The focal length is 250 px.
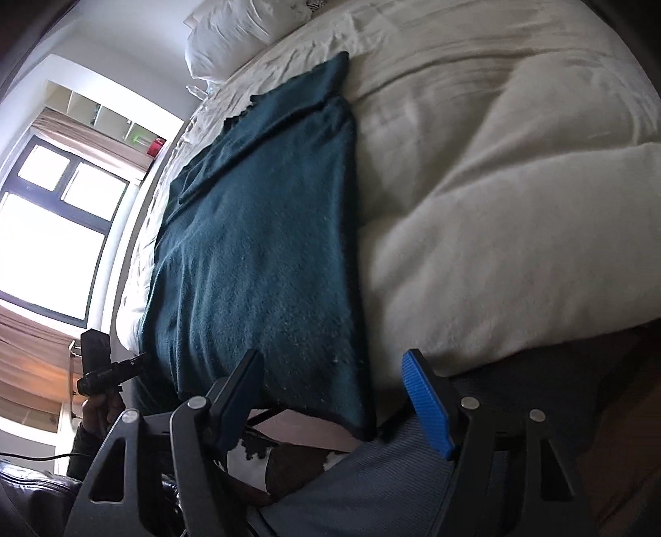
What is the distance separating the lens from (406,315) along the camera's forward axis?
13.3 centimetres

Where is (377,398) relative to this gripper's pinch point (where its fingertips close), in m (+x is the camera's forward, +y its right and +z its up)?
(0.011, 0.027, -0.032)

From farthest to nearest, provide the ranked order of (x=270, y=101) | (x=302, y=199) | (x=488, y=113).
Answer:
(x=270, y=101)
(x=302, y=199)
(x=488, y=113)

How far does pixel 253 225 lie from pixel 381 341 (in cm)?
17.3

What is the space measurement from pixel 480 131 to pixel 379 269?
130 millimetres

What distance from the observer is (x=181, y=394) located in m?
0.264

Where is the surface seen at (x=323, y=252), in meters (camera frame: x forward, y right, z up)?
(0.175, -0.006, 0.023)

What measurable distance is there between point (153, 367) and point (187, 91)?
7.952 ft

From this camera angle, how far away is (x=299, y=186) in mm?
218

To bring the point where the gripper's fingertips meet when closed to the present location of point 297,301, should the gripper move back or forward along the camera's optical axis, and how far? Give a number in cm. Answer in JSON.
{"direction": "forward", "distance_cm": 4.5}

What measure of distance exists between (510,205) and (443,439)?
119 mm

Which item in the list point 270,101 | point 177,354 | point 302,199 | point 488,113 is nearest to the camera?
point 488,113

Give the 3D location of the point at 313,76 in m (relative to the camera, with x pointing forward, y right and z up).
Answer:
(0.291, -0.028, 0.323)

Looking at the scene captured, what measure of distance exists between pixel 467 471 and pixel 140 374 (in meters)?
0.508

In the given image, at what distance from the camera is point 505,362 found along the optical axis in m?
0.101

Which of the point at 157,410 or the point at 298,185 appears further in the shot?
the point at 157,410

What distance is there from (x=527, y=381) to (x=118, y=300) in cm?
163.3

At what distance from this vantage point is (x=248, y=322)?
0.200 metres

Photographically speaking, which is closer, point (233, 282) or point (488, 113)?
point (488, 113)

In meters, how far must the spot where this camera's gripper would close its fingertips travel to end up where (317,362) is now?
0.032

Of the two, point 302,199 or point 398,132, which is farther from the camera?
point 302,199

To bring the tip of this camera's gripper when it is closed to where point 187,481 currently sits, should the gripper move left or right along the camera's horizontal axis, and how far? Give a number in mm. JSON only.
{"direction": "left", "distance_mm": 36}

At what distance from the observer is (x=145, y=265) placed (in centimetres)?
50.8

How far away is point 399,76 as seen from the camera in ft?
0.638

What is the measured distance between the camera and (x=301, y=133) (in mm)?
249

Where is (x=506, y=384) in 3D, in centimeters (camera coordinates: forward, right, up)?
(9.6, 8.6, -4.9)

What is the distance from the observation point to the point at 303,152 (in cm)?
23.4
